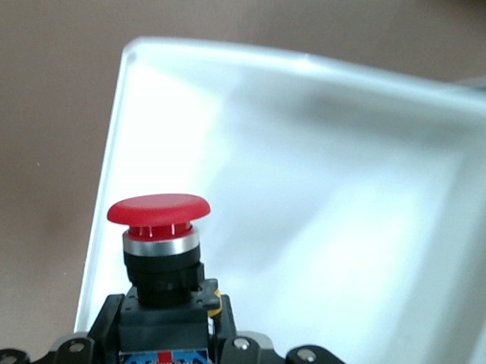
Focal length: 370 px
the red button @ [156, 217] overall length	36 millimetres
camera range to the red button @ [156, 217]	133 millimetres
